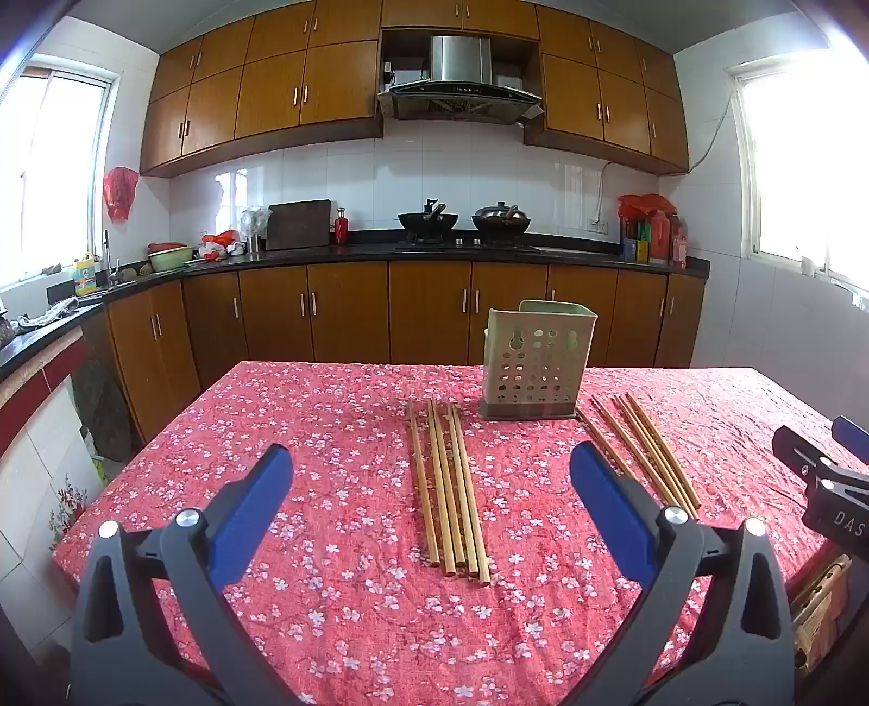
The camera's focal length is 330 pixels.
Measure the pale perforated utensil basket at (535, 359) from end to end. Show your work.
Physical span: about 15.6 cm
Edge pixels: (535, 419), (542, 301)
Span in the image = sqrt((542 - 535)^2 + (419 - 301)^2) = 118 px
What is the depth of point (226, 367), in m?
1.580
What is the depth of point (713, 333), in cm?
154.2
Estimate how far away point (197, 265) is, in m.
1.534
